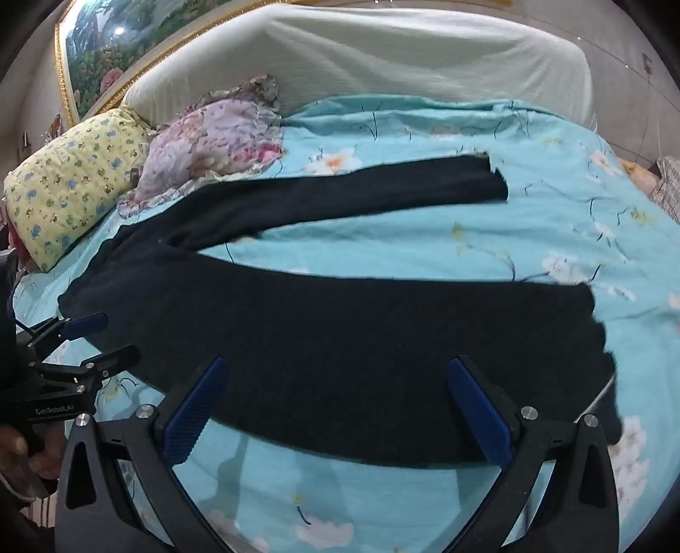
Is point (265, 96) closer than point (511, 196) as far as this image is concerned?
No

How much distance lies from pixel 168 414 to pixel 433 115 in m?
0.578

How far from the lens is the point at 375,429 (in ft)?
0.363

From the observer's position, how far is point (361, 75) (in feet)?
1.465

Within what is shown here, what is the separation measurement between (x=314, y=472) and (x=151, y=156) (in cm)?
74.3

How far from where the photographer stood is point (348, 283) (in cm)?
18.3

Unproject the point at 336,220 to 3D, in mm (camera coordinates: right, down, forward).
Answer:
(-1, -60, 260)

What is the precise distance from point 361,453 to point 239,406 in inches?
3.10

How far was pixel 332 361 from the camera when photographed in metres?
0.145

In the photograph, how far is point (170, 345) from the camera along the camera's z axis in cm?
18.6

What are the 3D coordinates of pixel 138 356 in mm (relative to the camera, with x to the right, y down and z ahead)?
(-159, 60, 158)

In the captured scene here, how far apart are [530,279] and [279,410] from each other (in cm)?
18.9

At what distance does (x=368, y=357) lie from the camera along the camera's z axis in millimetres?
141

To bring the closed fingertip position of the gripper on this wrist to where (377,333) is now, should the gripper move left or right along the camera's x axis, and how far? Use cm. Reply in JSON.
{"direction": "right", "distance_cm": 2.2}

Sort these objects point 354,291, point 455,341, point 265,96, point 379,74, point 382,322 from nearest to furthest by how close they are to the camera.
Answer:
1. point 455,341
2. point 382,322
3. point 354,291
4. point 379,74
5. point 265,96

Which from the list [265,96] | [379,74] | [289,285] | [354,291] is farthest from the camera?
[265,96]

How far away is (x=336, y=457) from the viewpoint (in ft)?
0.346

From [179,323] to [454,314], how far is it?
0.723 ft

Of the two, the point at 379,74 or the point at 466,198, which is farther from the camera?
the point at 379,74

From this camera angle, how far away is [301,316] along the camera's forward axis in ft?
0.575

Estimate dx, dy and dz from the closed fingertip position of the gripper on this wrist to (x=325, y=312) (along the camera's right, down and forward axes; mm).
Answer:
(-9, -16, 43)

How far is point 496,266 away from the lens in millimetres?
170

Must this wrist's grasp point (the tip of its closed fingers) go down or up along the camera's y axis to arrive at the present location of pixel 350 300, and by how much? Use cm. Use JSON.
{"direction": "up", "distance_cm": 2.3}

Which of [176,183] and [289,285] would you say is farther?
[176,183]

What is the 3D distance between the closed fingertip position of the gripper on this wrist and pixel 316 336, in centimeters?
3.5

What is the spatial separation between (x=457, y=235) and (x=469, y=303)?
0.080 m

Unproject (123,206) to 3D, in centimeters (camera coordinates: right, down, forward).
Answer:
(-56.2, -19.4, 49.5)
